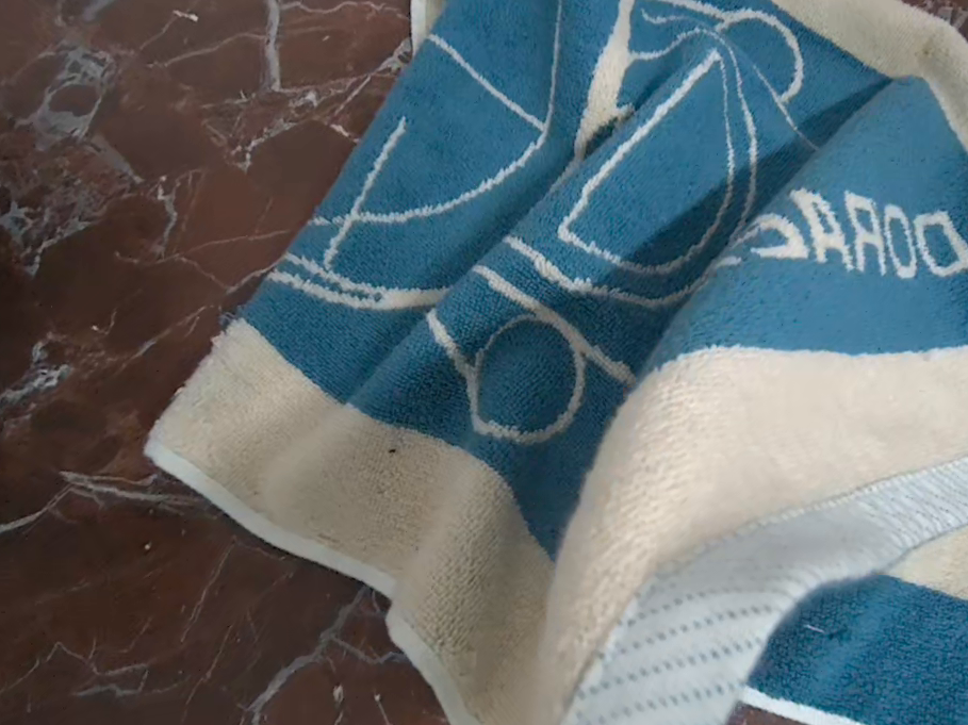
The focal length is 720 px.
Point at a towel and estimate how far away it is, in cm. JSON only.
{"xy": [736, 256], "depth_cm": 22.2}
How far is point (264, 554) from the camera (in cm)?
25.2
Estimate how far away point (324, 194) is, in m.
0.294
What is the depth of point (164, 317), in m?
0.278
